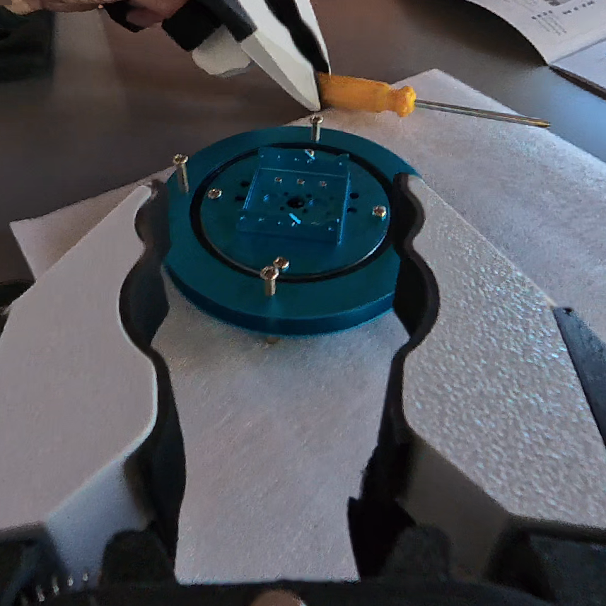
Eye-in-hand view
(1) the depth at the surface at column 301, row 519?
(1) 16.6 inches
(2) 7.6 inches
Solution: 2
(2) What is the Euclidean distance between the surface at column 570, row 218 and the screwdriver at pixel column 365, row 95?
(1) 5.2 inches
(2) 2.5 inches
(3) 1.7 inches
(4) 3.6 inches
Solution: 1
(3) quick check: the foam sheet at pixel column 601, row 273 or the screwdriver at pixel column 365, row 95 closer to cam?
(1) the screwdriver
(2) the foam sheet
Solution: 2
